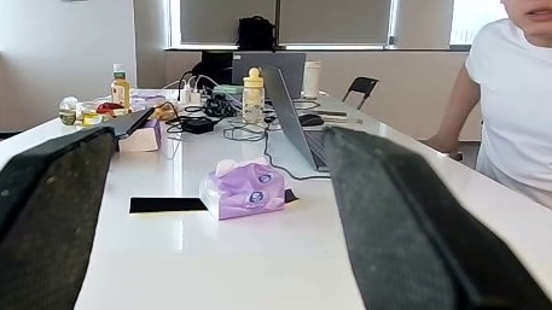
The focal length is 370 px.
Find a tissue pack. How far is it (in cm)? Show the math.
Location: (245, 188)
Endpoints: (200, 193), (286, 180)
Size in the image = √((286 − 200)² + (193 − 180)²) = 87 px
True size ≈ 14.4 cm
Distance = focal length × true size / size in the image = 370 × 14.4 / 87 = 61.2 cm
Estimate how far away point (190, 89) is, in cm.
143.9
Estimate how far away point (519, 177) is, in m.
0.889
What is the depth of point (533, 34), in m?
0.740
